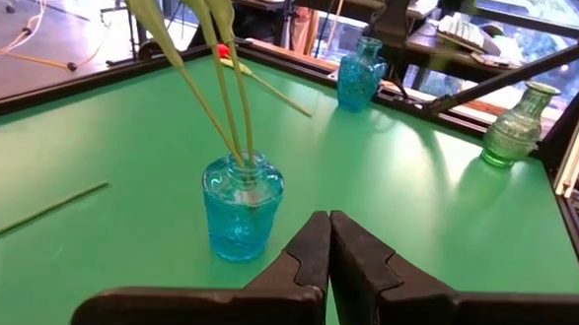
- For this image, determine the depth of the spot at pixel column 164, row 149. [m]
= 0.425
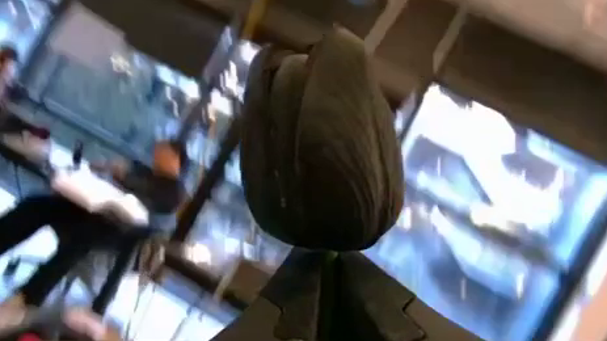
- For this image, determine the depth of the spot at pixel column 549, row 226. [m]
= 3.241
